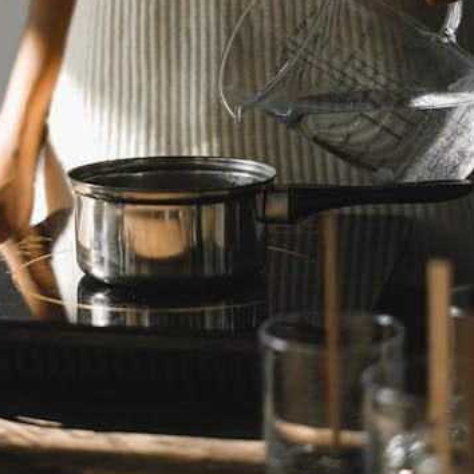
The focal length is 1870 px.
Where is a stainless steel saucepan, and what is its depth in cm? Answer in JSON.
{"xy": [201, 213], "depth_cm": 119.7}
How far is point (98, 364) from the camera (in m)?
1.181
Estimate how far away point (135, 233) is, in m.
1.198
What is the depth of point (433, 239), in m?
1.608
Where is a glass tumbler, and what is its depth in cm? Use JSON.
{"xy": [320, 409], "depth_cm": 107.3}
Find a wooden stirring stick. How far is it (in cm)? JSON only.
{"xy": [439, 372], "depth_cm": 95.4}
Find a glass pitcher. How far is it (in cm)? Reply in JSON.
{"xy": [360, 74], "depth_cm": 131.3}
